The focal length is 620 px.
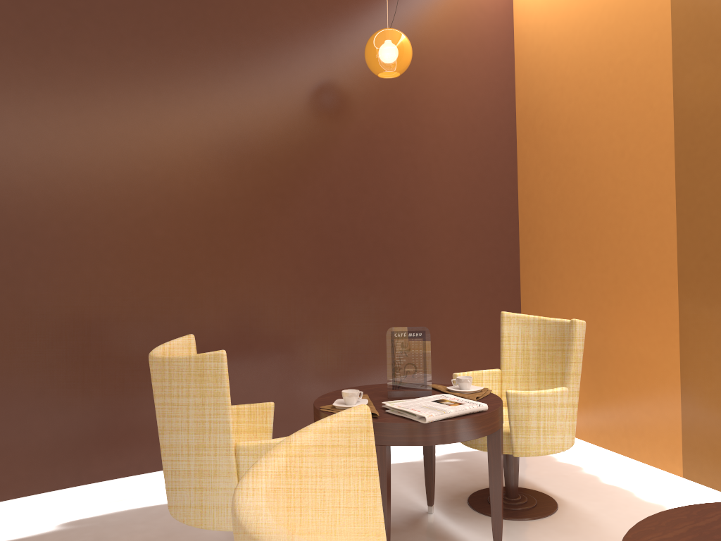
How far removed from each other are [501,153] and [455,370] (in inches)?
67.0

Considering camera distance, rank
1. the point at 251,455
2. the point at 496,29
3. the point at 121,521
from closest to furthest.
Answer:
the point at 251,455 → the point at 121,521 → the point at 496,29

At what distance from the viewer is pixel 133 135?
3745 millimetres

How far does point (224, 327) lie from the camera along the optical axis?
3995 mm

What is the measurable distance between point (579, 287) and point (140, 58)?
317 cm

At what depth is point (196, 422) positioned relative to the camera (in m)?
2.25

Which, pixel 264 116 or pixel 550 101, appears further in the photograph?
pixel 550 101

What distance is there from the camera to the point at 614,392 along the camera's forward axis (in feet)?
12.9

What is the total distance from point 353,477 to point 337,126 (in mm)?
3452

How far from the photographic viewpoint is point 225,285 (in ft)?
13.1

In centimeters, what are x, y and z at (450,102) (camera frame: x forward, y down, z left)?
(468, -126, -68)

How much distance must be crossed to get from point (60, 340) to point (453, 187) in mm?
2842

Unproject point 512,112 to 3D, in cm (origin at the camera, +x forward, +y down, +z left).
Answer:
(486, -123, -119)

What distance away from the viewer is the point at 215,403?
2.22 meters

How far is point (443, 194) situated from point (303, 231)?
1.13m

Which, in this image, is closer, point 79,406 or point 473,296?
point 79,406

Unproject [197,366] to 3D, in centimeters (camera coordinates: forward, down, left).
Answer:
(221, 34, 58)

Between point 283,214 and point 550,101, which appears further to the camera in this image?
point 550,101

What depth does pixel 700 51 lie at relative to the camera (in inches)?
129

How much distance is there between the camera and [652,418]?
143 inches

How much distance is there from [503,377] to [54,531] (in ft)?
8.40

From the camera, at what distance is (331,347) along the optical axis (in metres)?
4.31

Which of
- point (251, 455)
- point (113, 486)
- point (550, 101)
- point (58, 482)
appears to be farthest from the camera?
point (550, 101)
